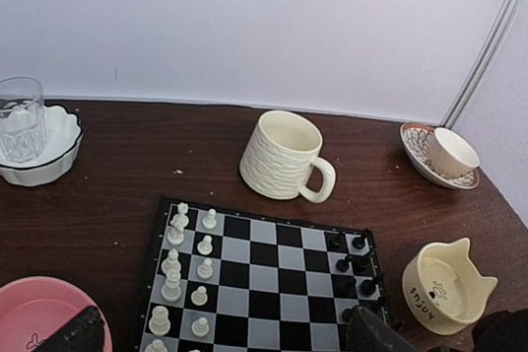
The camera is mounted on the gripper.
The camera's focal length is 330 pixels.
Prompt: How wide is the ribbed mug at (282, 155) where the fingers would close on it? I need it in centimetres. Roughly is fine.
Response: Looks like 12 centimetres.

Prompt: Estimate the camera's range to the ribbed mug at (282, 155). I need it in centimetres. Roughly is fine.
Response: It's roughly 40 centimetres from the lens.

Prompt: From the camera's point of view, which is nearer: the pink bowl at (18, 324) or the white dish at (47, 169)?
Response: It's the pink bowl.

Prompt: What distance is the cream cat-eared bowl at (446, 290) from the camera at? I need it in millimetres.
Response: It's roughly 360 millimetres from the lens.

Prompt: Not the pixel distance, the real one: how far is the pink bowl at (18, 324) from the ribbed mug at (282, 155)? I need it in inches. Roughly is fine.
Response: I'd say 14 inches.

